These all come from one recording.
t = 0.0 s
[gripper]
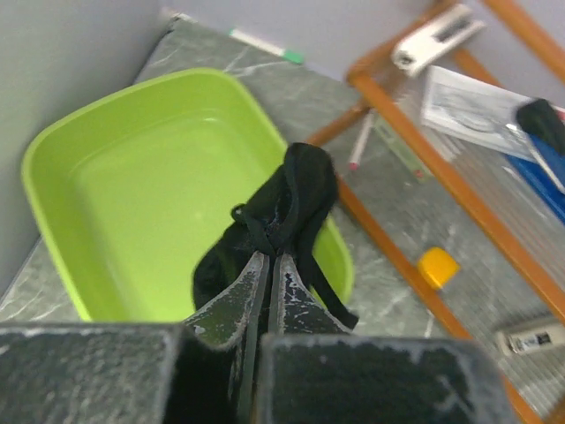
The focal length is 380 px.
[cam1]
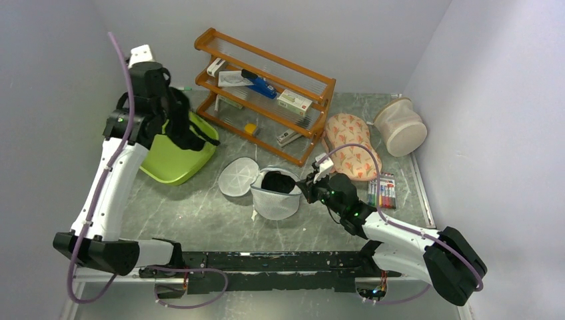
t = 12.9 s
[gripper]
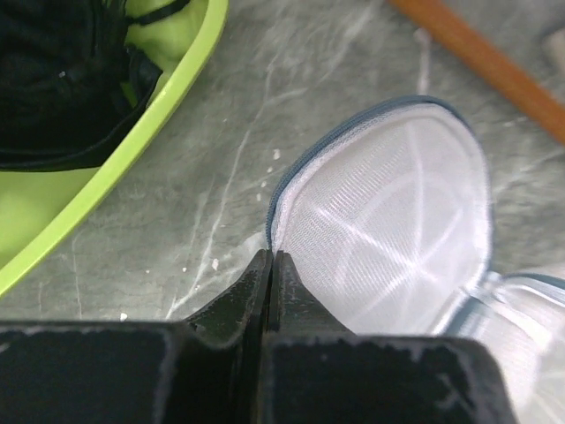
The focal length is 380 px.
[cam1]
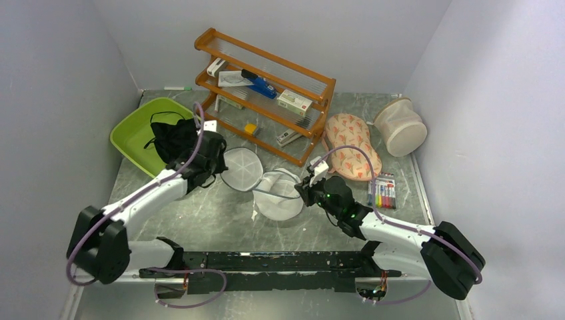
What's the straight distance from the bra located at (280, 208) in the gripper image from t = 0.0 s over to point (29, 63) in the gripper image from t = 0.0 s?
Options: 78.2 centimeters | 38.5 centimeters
38.5 centimeters
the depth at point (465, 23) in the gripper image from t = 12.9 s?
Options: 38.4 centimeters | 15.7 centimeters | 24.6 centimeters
24.6 centimeters
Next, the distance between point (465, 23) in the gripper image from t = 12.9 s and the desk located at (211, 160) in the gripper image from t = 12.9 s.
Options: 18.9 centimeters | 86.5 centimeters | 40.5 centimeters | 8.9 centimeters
18.9 centimeters
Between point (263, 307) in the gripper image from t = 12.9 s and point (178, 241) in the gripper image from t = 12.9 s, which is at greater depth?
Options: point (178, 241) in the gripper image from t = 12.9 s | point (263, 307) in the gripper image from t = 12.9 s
point (178, 241) in the gripper image from t = 12.9 s
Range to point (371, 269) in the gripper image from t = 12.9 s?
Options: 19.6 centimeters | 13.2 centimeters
19.6 centimeters
